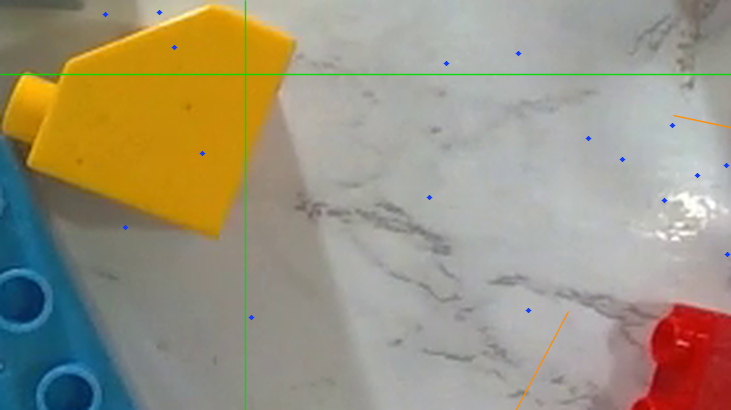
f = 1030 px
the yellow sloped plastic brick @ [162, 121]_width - 2.8 centimeters
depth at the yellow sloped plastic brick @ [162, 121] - 14.5 centimeters
